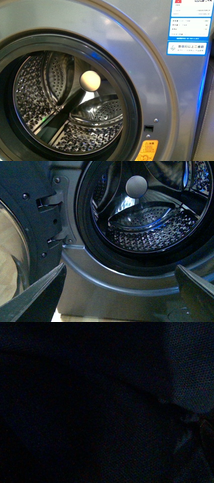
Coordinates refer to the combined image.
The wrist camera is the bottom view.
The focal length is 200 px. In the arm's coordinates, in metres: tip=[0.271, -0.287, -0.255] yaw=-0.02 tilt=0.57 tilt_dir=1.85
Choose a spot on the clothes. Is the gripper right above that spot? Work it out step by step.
Clothes: pixel (202, 348)
Spot straight below the gripper: (112, 425)
Offset right in the image ≈ 0.032 m
Offset up in the image ≈ 0.034 m
Image right, in the arm's axes = (cos(yaw), sin(yaw)) = (cos(-0.02), sin(-0.02)) = (1.000, -0.020)
Image up, in the arm's axes = (-sin(yaw), cos(yaw)) = (0.020, 1.000)
Move = offset right · image right + offset up · image up = 0.032 · (1.000, -0.020) + 0.034 · (0.020, 1.000) = (0.033, 0.033) m
New position = tip + move = (0.271, -0.287) + (0.033, 0.033) = (0.304, -0.254) m
Distance to move = √(0.033² + 0.033²) = 0.047 m
Lined up (within 0.02 m)? 0.047 ≥ 0.02, so no
